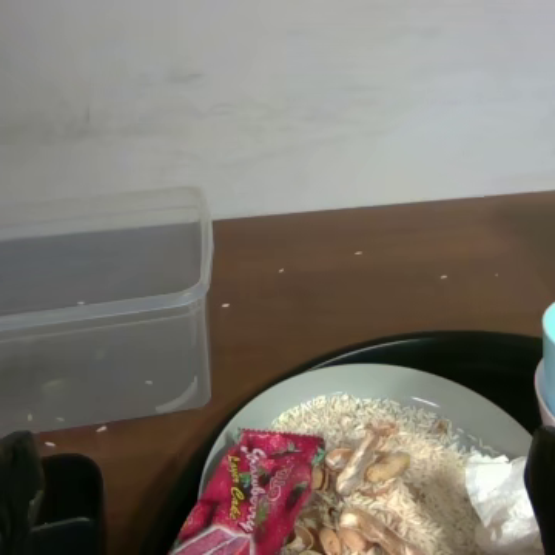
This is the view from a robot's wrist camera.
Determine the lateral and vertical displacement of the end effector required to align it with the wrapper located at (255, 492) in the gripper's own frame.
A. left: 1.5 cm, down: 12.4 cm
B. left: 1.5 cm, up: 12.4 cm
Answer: A
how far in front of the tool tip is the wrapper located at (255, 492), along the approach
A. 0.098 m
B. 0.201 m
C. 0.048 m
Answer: A
